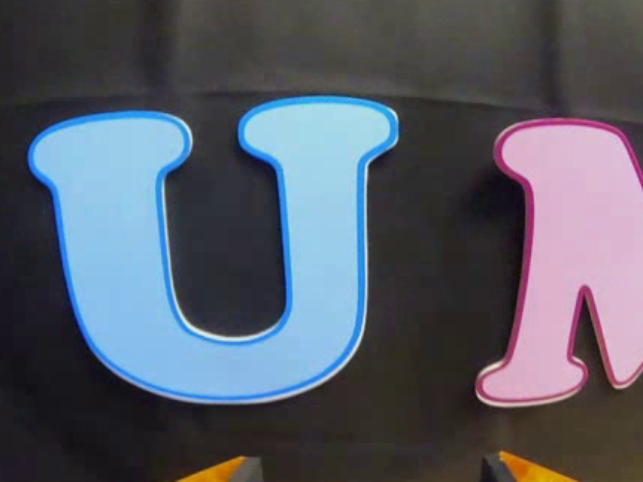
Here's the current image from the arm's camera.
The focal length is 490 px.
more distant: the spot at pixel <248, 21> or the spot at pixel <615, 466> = spot at pixel <615, 466>
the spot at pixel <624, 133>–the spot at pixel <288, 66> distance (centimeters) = 30.5
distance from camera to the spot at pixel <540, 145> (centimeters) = 37.1
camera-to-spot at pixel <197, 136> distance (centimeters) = 38.7
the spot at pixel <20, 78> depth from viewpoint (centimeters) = 38.1
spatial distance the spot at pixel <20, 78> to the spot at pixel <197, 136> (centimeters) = 21.6
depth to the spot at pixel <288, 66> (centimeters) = 37.4
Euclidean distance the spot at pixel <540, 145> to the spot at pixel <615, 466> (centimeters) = 45.0
